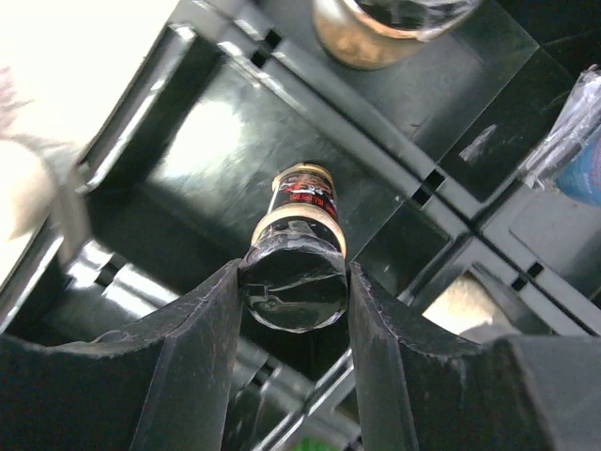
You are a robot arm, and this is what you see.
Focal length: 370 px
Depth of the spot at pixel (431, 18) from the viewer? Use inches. About 4.7 inches.
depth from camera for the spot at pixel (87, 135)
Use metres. About 0.228 metres.
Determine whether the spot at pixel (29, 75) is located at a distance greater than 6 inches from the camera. Yes.
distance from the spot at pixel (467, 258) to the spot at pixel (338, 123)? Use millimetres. About 83 millimetres.
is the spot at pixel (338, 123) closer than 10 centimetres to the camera No.
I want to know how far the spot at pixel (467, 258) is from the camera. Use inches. About 6.5 inches.
